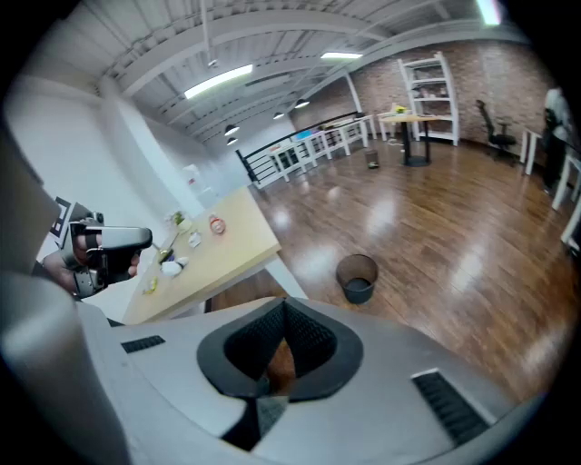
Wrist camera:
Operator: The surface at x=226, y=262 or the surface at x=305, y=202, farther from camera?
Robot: The surface at x=305, y=202.
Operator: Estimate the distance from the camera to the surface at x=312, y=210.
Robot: 176.7 centimetres.
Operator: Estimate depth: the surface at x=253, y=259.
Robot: 36.0 centimetres.
